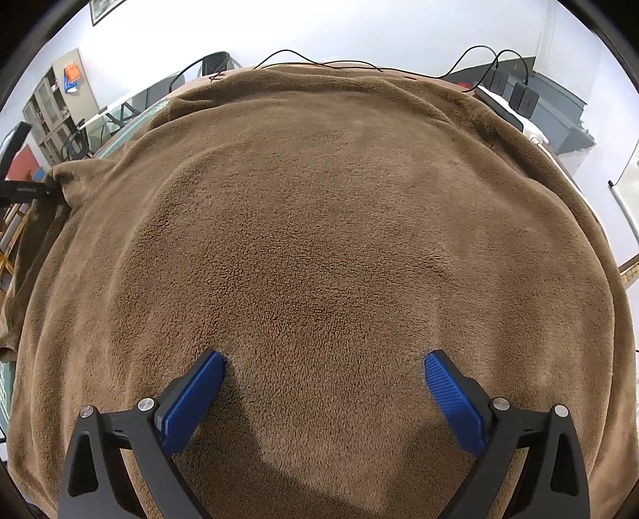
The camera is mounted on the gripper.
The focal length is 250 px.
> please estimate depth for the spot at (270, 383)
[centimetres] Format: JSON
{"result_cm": 10.2}
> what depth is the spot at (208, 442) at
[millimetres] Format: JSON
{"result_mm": 87}
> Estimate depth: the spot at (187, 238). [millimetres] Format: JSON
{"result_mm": 141}
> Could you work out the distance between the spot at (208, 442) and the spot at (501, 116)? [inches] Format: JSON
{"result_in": 24.2}
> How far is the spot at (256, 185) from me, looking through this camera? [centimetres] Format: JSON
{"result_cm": 16.2}
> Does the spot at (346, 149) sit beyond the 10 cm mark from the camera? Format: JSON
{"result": true}
